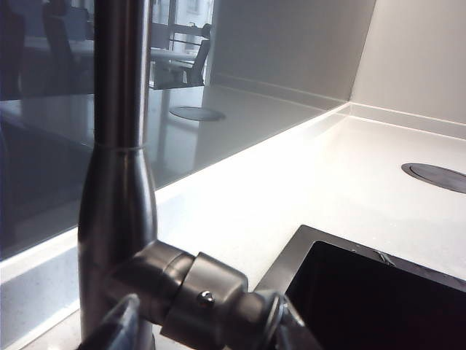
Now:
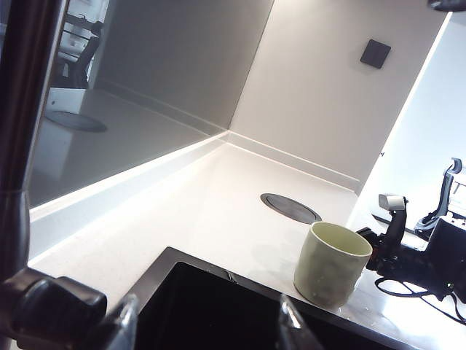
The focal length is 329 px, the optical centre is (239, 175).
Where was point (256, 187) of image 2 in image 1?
[395, 157]
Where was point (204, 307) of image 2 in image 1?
[355, 293]
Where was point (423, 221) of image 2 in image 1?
out of view
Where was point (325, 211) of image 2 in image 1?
out of view
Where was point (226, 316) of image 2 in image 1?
[383, 304]
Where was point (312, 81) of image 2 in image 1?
[451, 23]
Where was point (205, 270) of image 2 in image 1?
[351, 250]
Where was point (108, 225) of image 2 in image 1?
[237, 205]
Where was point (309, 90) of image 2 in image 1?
[448, 35]
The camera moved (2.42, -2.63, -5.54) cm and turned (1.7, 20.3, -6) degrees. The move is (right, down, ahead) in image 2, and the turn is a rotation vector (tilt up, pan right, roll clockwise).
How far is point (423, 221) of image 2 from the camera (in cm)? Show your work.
Same point in image 1: out of view, so can't triangulate
Estimated depth ≈ 324.7 cm
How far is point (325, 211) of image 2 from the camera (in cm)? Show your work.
Same point in image 1: out of view, so can't triangulate
Estimated depth ≈ 91.4 cm
